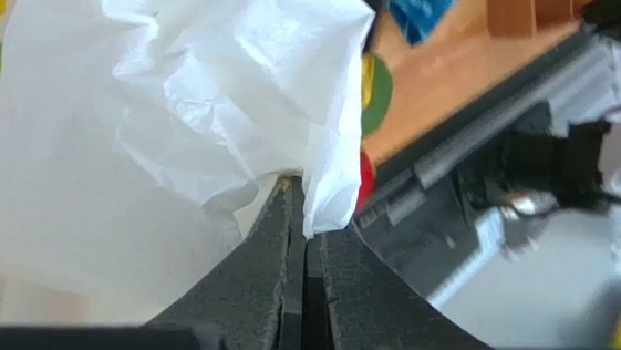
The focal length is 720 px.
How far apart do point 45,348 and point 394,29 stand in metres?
0.614

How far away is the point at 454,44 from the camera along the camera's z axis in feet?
2.281

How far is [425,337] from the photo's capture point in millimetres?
81

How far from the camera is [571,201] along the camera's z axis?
0.713 metres

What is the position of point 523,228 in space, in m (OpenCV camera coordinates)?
(0.241, 0.059, 0.823)

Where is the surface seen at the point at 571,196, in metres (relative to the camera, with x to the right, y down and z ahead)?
(0.254, 0.020, 0.703)

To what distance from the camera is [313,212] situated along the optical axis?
4.93 inches

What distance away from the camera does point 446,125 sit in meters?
0.701

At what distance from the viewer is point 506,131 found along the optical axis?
769 mm

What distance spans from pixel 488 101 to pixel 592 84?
0.834 feet

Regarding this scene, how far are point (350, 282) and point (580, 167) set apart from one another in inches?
25.22

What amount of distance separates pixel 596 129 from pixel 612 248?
40.6cm

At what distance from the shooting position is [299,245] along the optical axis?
10.9cm

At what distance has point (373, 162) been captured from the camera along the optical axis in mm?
627

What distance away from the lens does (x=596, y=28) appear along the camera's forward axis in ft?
0.916

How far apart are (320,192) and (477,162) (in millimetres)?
629

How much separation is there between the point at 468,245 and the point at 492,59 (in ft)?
0.641

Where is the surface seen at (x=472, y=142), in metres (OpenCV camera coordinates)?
(0.163, -0.034, 0.727)
